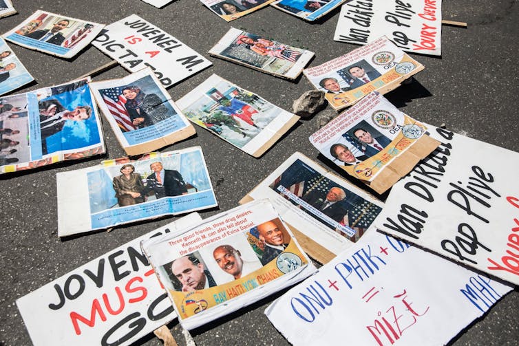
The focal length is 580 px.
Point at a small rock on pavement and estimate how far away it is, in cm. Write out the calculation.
Position in the image: (309, 104)
Edges: (294, 112), (323, 95)
Size in pixels = sqrt((323 - 294)^2 + (112 - 95)^2) = 34 px
True size: about 13.3 cm
Distance = focal length * true size / size in pixels = 580 * 13.3 / 34 = 226.9 cm
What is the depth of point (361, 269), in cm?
184.5
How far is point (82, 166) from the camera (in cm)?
207.2
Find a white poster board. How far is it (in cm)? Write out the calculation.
Position in the image: (149, 50)
Edges: (102, 32), (201, 69)
Size in pixels = sqrt((201 - 102)^2 + (69 - 32)^2) = 106 px
True size: about 45.1 cm
Distance = focal length * true size / size in pixels = 580 * 45.1 / 106 = 246.8 cm
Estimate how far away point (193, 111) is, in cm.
224.2
